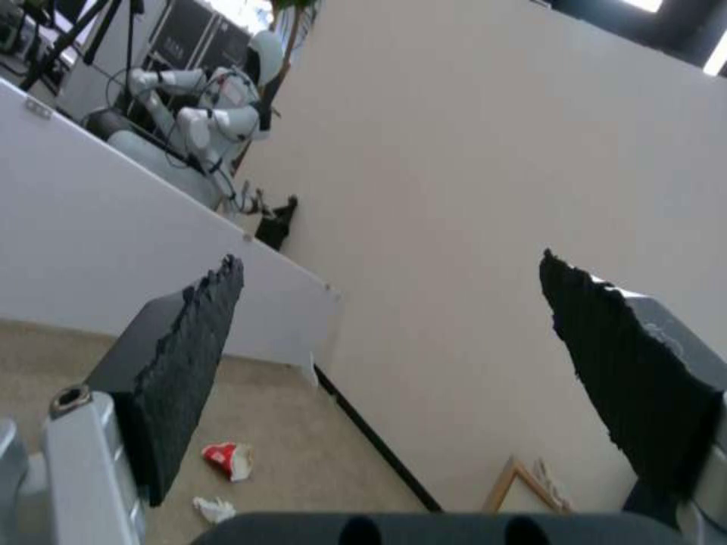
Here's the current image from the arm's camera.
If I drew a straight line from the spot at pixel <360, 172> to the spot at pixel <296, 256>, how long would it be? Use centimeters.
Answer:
about 58.8 cm
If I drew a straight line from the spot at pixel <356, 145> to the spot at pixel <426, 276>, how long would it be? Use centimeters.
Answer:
about 82.0 cm
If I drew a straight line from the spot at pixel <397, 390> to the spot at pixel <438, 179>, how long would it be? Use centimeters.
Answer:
about 93.8 cm
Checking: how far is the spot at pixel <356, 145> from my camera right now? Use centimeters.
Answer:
about 241.4 cm
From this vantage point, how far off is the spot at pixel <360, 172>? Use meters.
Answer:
about 2.369 m
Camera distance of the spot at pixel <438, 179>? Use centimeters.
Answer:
about 215.9 cm
